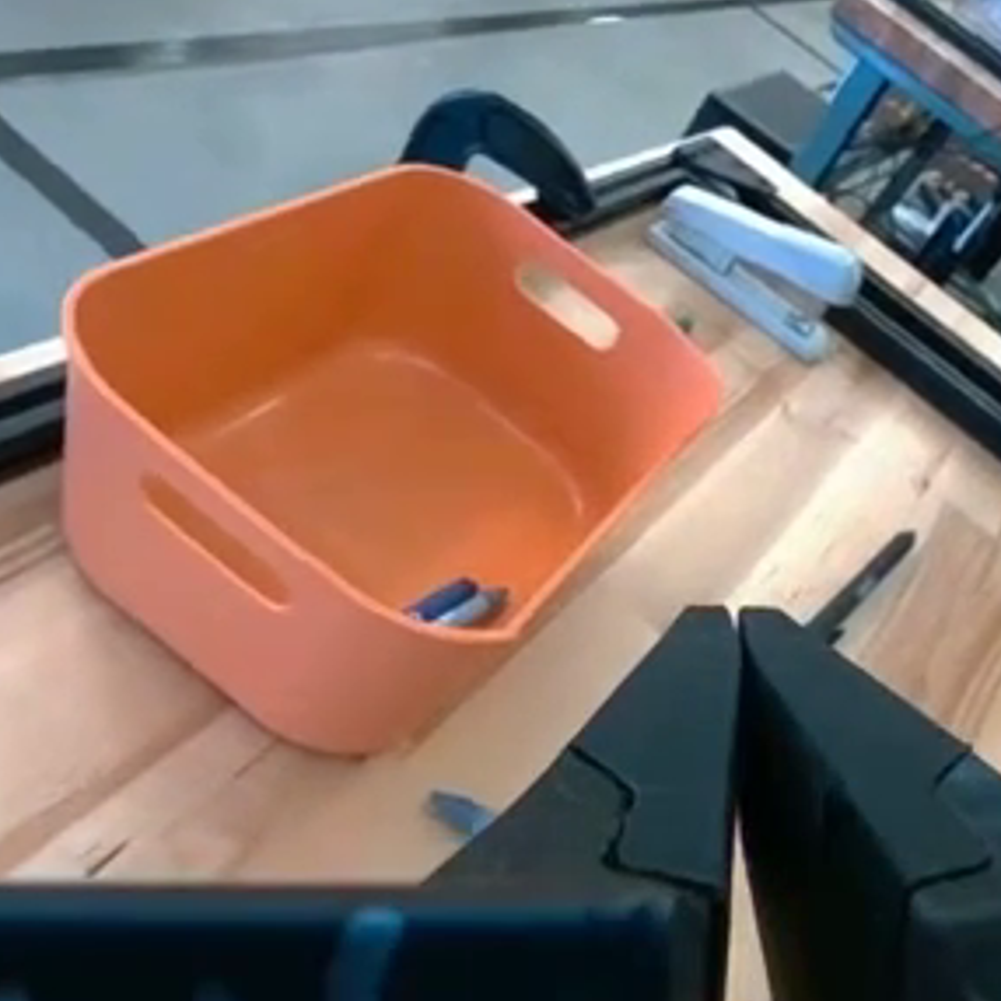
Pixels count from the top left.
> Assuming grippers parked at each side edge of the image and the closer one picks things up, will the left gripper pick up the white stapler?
No.
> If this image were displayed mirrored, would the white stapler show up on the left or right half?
Left.
